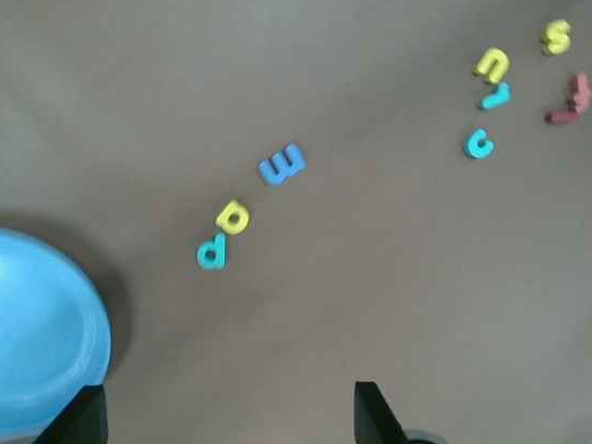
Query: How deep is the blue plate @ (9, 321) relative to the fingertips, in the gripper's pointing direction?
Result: Around 208 mm forward.
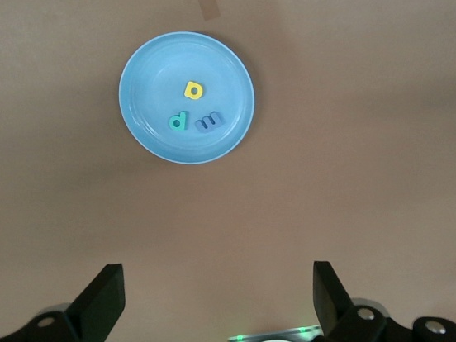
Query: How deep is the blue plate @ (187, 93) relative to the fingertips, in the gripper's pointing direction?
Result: Around 326 mm forward.
